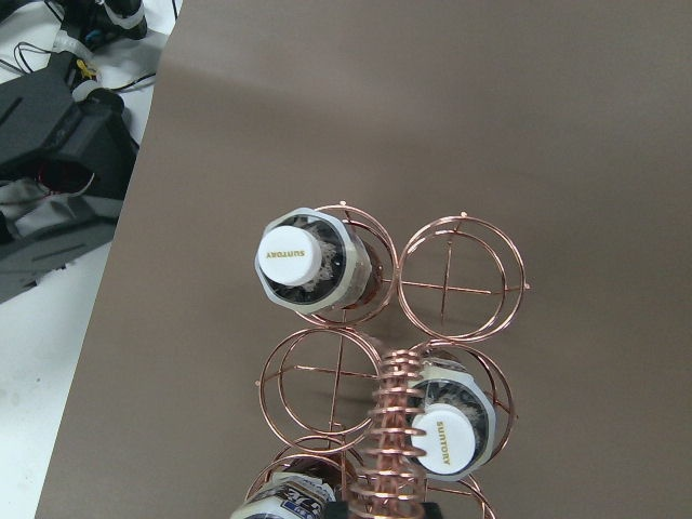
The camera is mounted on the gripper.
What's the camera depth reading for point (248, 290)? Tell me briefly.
It's about 49.5 cm away.
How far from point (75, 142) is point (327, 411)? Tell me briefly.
Looks like 34.7 cm.
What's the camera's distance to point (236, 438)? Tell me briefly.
Roughly 49.4 cm.
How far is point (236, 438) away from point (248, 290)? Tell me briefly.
Around 14.6 cm.
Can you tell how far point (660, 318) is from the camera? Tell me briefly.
About 49.5 cm.
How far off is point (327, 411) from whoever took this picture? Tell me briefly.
Its depth is about 49.5 cm.
